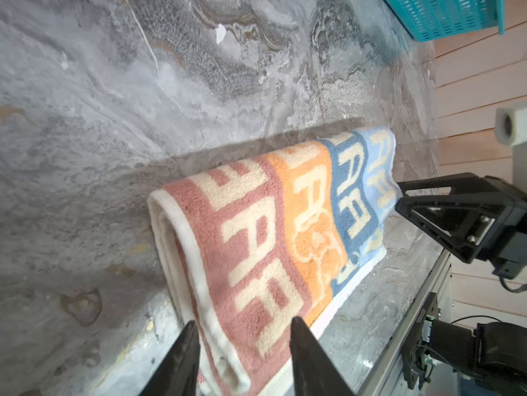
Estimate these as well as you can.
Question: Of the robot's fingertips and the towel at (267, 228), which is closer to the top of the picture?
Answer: The towel at (267, 228).

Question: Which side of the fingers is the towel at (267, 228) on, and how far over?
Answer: Right by 15 mm.

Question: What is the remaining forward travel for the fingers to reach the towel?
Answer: Approximately 50 mm.

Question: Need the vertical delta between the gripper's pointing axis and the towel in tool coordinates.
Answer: Up by 16 mm.

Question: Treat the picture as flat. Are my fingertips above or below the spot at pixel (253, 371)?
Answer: Above.

